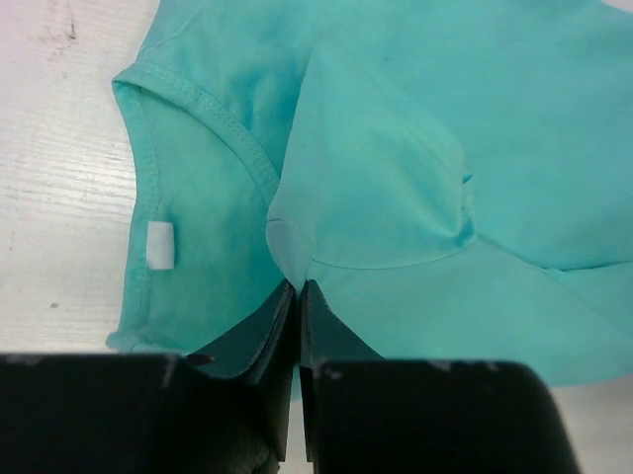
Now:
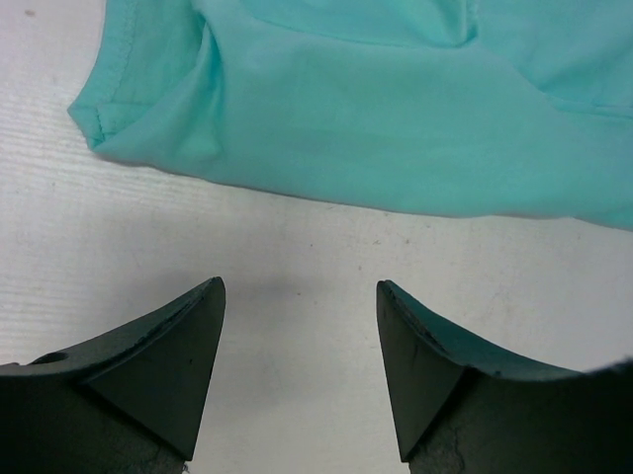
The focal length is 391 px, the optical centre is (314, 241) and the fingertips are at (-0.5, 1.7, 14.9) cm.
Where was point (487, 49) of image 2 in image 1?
[486, 241]
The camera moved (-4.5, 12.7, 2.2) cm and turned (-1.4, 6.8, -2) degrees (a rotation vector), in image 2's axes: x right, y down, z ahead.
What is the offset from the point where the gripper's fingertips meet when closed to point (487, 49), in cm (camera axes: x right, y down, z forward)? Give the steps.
Same point in image 1: (486, 241)
Lens distortion: small
Without the rotation = (486, 241) rotated by (1.4, -6.8, 2) degrees = (433, 237)
Parallax in y = 237 − 49 = 188 px
Pixels from centre = 237 − 241 = -4 px
Depth = (focal length × move down − pixels from centre × move ahead) ÷ parallax = (391 × 12.7 − (-4) × 2.2) ÷ 188 = (4965.7 − (-8.8)) ÷ 188 = 4974.5 ÷ 188 = 26.5 cm
Right of the camera ≈ 11.9 cm
Down from the camera ≈ -13.2 cm
Offset = (right, down, depth) − fingertips = (11.9, -13.2, 26.5) − (-0.5, 1.7, 14.9) = (12.4, -14.9, 11.6) cm
Would closing now pinch that exact spot? no
